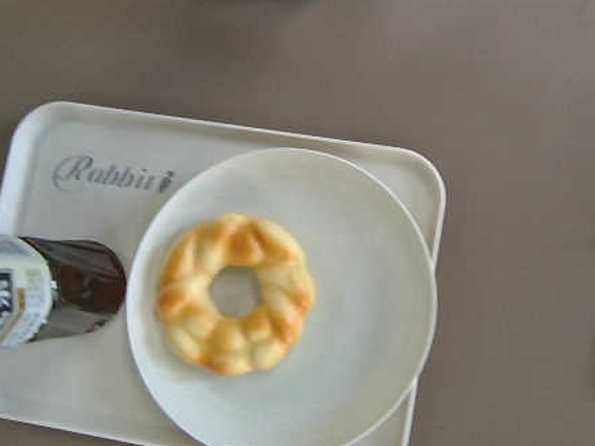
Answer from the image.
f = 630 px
If I'm looking through this camera, how far away is the surface at x=317, y=409?
[A] 42.0 cm
[B] 24.3 cm
[C] 14.0 cm
[D] 8.1 cm
[A]
Compute the norm of the vector from the surface at x=118, y=194 to the surface at x=504, y=7.
[A] 30.3 cm
[B] 63.8 cm
[A]
The surface at x=145, y=127 is how far from the camera?
[A] 45.8 cm
[B] 107.8 cm
[C] 70.3 cm
[A]
Estimate depth: the surface at x=504, y=7.
[A] 42.5 cm
[B] 19.9 cm
[C] 193.2 cm
[D] 90.6 cm
[A]
Tell me the distance from the viewpoint to the surface at x=111, y=177.
[A] 101.7 cm
[B] 68.4 cm
[C] 46.0 cm
[C]
